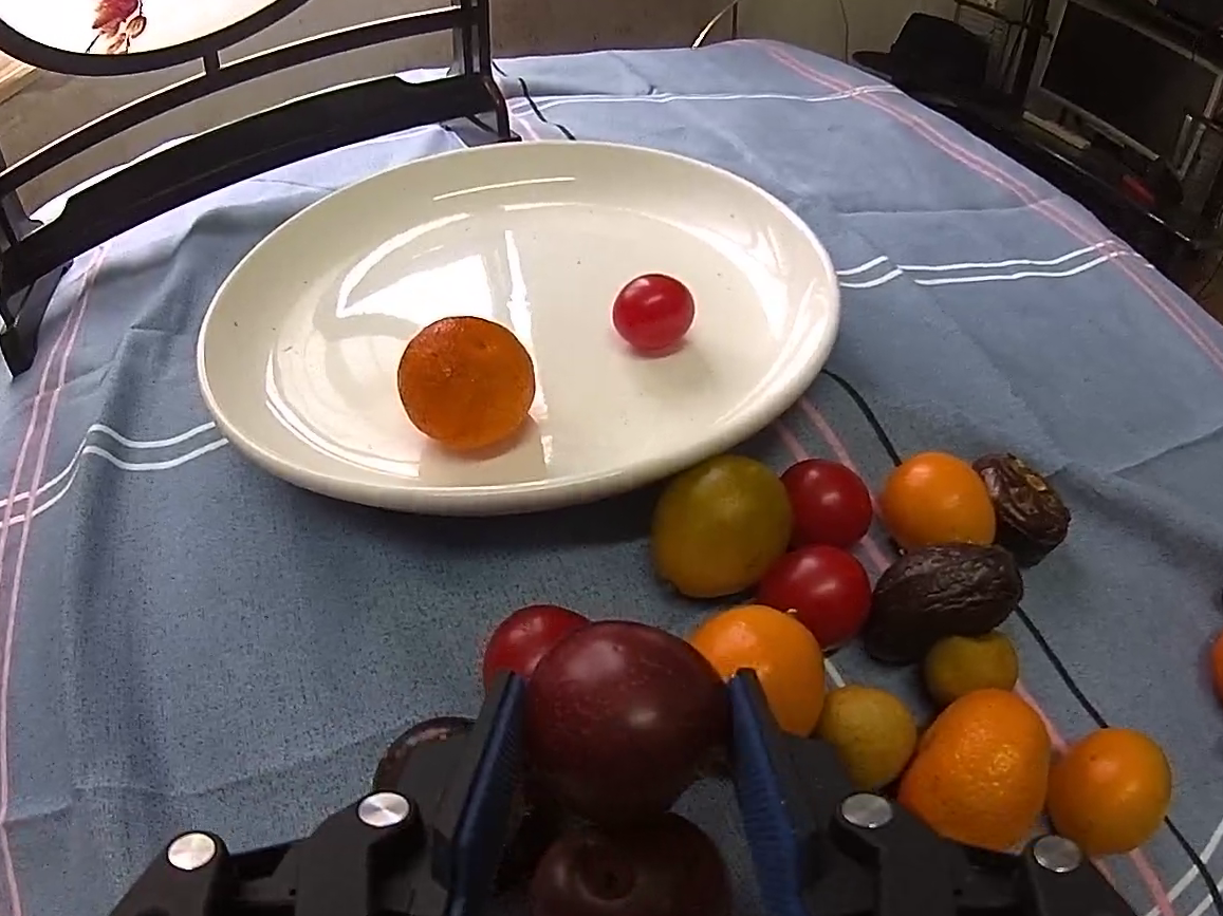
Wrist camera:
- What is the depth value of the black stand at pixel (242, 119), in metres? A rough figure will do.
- About 0.30 m.
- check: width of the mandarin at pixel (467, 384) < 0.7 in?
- No.
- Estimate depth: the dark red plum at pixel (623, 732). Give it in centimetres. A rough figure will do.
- About 10 cm.
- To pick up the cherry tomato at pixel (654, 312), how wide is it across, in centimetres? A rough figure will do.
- About 3 cm.
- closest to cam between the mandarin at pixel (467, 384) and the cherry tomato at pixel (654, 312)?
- The mandarin.
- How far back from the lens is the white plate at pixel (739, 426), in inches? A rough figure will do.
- About 7 in.
